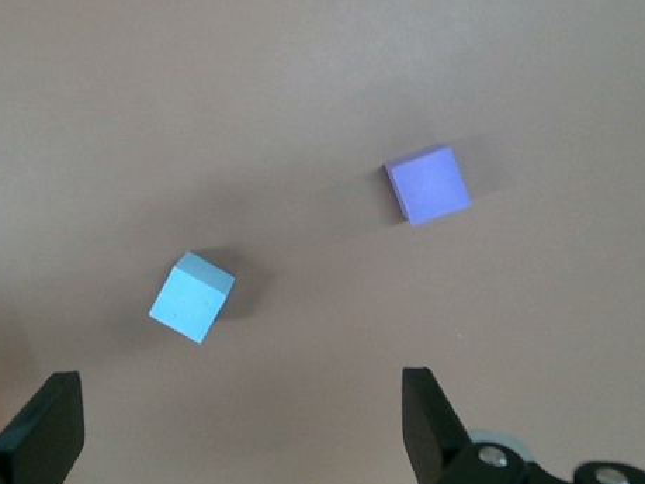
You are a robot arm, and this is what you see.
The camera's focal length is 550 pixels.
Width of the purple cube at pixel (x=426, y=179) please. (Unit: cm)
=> 6.4
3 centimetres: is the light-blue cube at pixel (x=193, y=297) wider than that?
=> yep
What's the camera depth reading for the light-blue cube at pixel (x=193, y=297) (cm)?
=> 54.5
